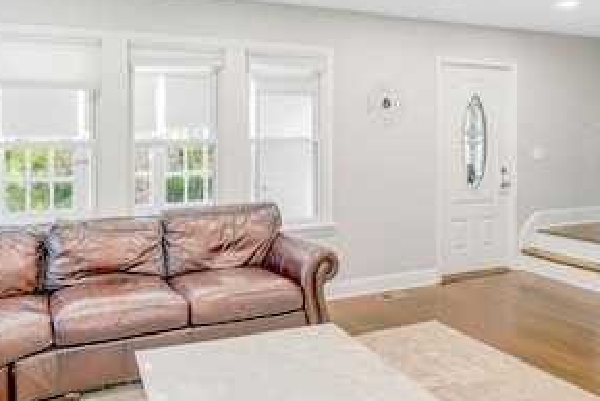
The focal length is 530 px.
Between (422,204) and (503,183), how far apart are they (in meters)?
1.12

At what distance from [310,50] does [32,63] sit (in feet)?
7.27

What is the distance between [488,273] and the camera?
5.73 metres

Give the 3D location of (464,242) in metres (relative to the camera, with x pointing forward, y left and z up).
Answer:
(5.62, -1.67, -0.38)

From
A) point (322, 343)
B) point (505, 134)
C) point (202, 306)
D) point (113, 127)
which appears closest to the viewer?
point (322, 343)

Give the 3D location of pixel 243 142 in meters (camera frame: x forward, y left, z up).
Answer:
(4.37, 0.47, 0.51)

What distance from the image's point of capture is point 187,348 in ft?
8.36

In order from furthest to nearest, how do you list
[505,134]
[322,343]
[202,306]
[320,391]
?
[505,134] → [202,306] → [322,343] → [320,391]

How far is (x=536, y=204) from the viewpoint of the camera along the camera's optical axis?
6.02 metres

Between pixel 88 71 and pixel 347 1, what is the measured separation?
7.08ft

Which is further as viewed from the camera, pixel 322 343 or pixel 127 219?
pixel 127 219

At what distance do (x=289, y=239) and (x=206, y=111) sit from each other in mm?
1298

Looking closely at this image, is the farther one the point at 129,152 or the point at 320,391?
the point at 129,152

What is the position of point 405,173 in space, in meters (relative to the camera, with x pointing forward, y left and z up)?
(5.15, -1.01, 0.29)

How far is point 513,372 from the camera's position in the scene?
133 inches

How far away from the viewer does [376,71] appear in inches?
192

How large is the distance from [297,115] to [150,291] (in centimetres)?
214

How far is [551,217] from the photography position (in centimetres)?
614

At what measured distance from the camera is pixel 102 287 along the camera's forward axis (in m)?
3.25

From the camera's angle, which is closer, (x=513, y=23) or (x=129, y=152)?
(x=129, y=152)

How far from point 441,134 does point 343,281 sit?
5.78 ft

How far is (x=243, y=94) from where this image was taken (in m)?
4.31

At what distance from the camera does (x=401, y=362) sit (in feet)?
11.5
